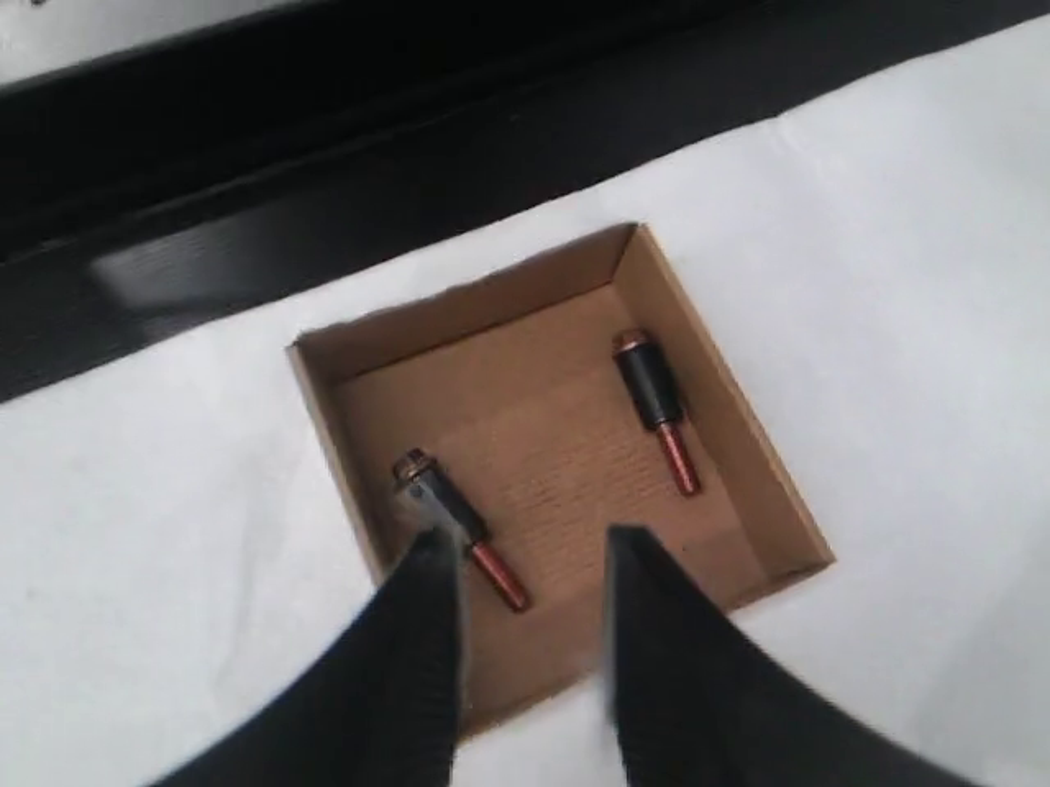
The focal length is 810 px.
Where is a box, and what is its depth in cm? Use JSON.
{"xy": [489, 373], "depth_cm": 34.4}
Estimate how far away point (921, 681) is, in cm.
31.4
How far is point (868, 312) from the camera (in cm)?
36.5
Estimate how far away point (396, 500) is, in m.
0.32
